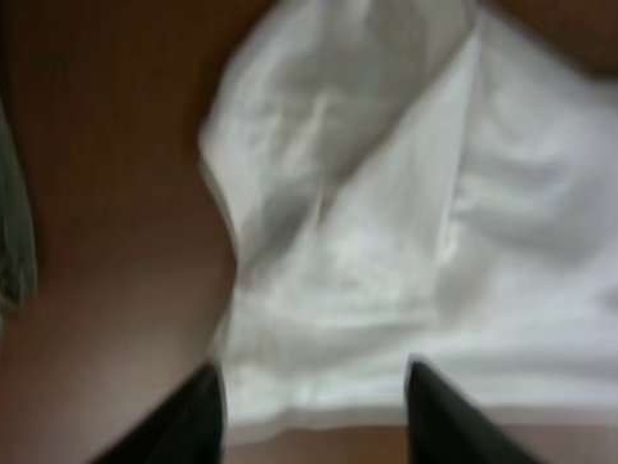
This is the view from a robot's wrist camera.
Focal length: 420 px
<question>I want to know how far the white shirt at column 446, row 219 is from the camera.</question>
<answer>24.1 cm</answer>
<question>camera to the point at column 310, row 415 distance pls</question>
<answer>28.7 cm</answer>
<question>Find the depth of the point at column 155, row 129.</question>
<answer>23.6 cm</answer>
